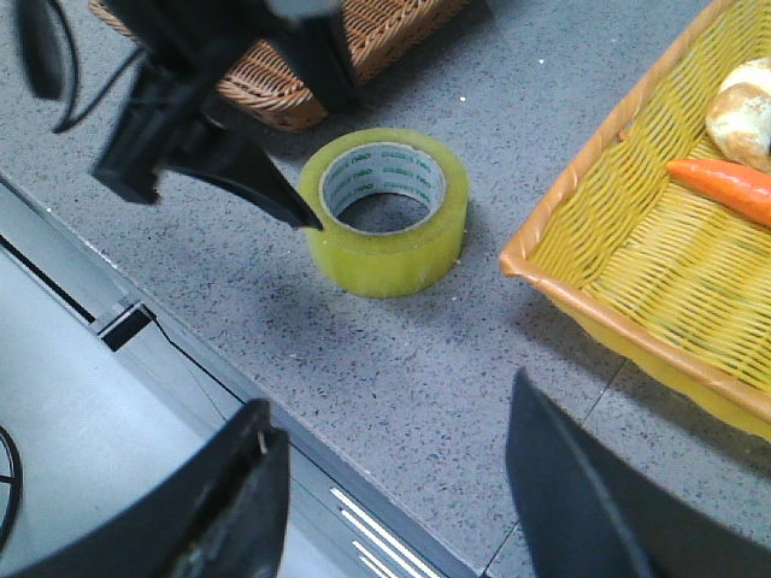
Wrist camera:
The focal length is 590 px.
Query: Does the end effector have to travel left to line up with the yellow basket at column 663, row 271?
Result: No
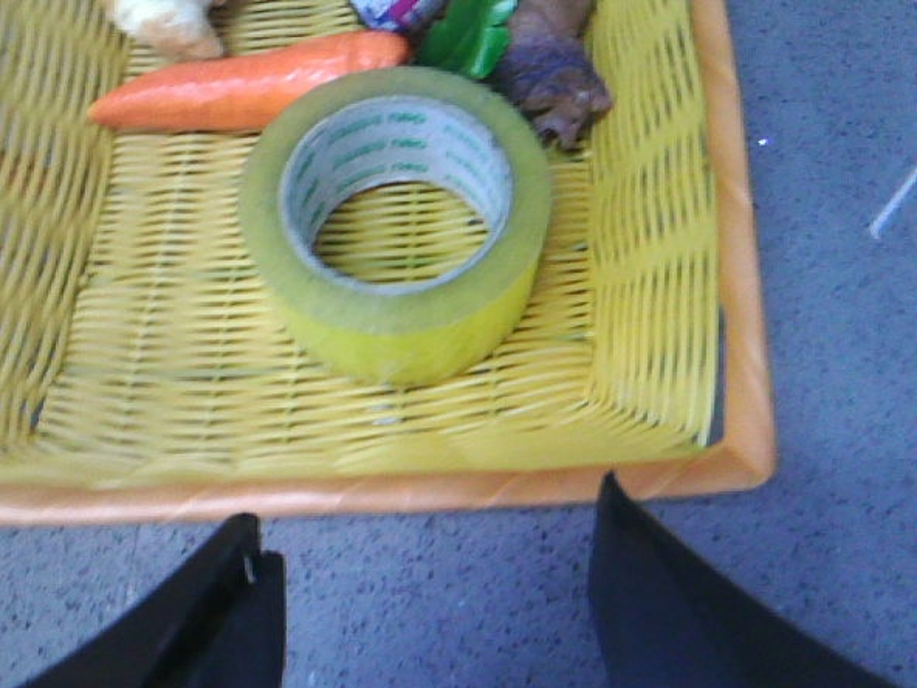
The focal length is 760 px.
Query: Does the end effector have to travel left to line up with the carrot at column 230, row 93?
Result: Yes
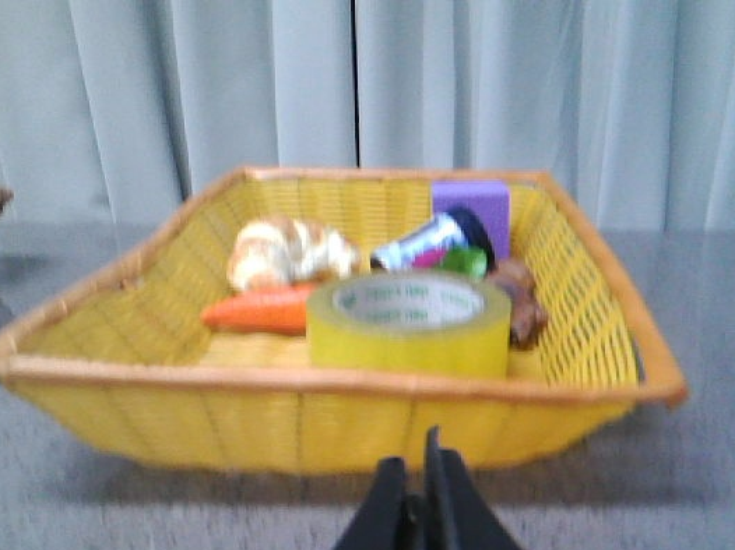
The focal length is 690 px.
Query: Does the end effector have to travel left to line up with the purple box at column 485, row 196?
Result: No
